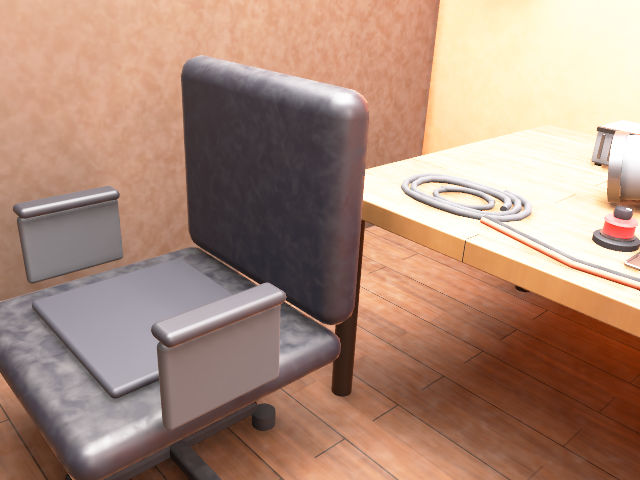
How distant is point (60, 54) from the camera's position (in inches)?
75.36

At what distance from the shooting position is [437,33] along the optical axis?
10.233 feet

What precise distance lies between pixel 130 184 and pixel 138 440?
1.263 m

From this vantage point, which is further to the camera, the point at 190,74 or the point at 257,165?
the point at 190,74

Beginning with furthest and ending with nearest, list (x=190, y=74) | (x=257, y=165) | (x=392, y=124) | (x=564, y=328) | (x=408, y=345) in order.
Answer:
(x=392, y=124) → (x=564, y=328) → (x=408, y=345) → (x=190, y=74) → (x=257, y=165)

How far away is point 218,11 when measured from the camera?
224.0 cm

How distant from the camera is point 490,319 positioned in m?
2.447

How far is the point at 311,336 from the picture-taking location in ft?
4.915

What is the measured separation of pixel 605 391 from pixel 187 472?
1.406 meters

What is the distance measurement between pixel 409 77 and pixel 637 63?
41.79 inches

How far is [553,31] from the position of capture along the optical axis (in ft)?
8.766

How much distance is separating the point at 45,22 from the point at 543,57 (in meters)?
2.067

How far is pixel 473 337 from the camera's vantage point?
7.605 ft

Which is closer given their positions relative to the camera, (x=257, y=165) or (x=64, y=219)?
(x=257, y=165)

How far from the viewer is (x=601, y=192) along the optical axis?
5.640 ft

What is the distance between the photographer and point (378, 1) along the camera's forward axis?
9.100 feet

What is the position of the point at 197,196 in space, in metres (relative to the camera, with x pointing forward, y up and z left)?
(1.800, 0.130, 0.367)

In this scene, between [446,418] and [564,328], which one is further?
[564,328]

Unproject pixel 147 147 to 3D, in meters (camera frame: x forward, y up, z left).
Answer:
(2.227, 0.343, 0.639)

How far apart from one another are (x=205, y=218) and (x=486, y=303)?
1347 mm

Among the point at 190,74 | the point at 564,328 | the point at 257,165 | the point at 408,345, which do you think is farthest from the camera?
the point at 564,328

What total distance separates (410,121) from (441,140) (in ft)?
0.669

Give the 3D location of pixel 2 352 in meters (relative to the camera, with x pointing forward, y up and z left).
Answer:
(1.398, -0.262, 0.739)
